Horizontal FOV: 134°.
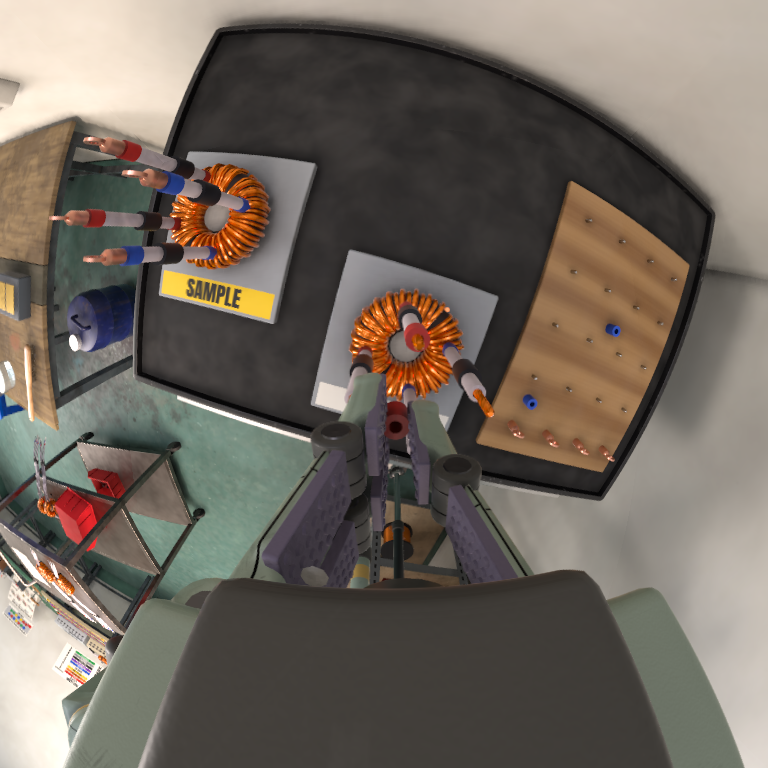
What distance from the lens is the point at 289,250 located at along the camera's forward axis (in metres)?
0.285

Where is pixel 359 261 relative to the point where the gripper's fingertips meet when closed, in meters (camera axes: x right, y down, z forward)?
(-0.028, -0.135, 0.157)

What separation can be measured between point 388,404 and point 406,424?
0.58 inches

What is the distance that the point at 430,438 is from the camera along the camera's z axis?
110mm

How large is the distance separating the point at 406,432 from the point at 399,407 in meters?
0.012

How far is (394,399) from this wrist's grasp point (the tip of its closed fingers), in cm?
20.6

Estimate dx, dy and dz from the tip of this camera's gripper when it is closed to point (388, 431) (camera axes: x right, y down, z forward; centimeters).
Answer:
(-0.4, -0.1, 0.9)

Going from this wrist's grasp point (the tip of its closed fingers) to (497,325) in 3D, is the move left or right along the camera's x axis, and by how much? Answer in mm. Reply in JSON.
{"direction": "right", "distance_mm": 111}

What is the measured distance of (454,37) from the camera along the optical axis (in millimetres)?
192

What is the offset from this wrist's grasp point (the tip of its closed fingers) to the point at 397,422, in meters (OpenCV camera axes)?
(0.000, -0.004, 0.019)

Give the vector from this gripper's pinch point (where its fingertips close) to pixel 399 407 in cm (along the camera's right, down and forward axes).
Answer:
(0.1, -1.1, 1.3)

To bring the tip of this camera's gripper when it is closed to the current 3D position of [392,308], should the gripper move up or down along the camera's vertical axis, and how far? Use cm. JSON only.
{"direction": "up", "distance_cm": 8.4}

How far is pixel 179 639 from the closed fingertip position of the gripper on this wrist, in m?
0.108

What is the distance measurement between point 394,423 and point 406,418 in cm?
1.3

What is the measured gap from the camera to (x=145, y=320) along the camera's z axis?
12.59 inches

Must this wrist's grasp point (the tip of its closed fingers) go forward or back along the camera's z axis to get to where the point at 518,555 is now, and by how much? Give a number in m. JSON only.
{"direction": "back", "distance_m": 0.066}

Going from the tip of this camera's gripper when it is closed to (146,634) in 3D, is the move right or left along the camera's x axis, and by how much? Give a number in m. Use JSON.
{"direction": "left", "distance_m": 0.039}

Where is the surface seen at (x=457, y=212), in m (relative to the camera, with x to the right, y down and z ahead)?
(0.071, -0.165, 0.279)

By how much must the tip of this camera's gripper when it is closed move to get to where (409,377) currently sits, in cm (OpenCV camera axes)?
(1.7, -2.8, 15.7)

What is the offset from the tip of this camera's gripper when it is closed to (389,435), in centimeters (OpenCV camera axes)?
(-0.3, 0.1, 1.0)
